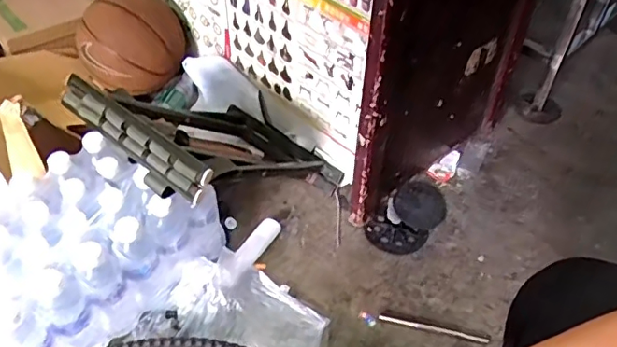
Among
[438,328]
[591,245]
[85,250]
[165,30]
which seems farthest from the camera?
[165,30]

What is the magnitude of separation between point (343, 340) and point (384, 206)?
0.302m

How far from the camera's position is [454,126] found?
1131 mm

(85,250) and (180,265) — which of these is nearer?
(85,250)

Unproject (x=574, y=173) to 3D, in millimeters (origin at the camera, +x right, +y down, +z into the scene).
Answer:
(579, 1, 1201)

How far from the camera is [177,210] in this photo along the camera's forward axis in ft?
2.746

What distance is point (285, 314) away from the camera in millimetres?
907

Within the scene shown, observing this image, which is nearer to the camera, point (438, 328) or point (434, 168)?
point (438, 328)

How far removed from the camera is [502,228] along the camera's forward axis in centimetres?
107.9

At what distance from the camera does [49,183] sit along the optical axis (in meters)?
0.848

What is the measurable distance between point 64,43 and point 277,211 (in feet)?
1.979

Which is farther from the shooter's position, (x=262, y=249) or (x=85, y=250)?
(x=262, y=249)

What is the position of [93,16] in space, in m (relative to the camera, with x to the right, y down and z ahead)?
(-0.440, -0.323, 1.131)

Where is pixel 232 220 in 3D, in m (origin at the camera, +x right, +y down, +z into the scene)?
(-0.143, 0.089, 1.039)

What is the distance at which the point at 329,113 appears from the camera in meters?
1.030

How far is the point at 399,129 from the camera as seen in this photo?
997 millimetres

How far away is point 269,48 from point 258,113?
18.3 cm

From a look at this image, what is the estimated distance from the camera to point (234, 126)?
1.149m

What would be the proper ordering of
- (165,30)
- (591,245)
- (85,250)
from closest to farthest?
(85,250) → (591,245) → (165,30)

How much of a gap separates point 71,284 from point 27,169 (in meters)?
0.215

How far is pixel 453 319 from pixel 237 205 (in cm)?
45.3

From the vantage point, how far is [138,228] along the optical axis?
78.9 centimetres

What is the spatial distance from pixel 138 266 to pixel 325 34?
468mm
